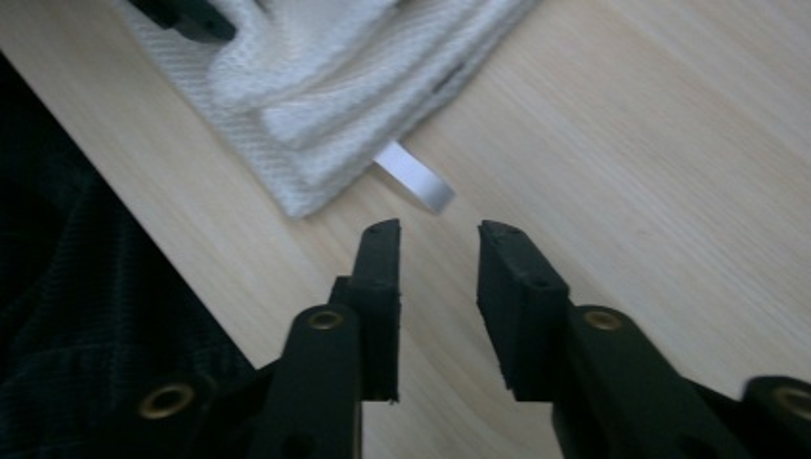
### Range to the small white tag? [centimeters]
15.2

